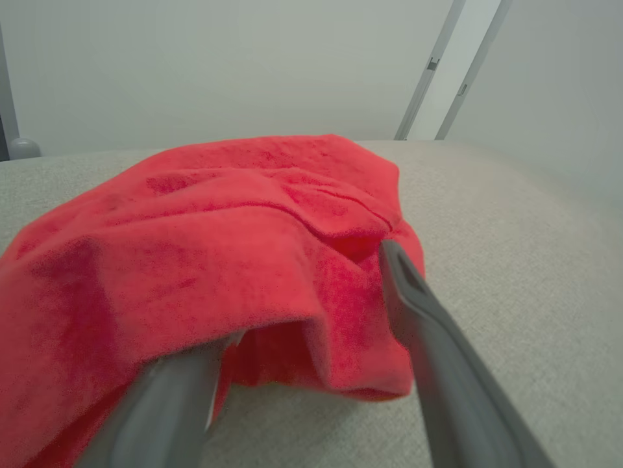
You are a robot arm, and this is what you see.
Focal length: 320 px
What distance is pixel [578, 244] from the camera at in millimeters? 382
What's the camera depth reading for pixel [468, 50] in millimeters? 975
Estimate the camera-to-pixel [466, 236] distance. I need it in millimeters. 315
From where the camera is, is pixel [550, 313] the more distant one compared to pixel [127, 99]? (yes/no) no
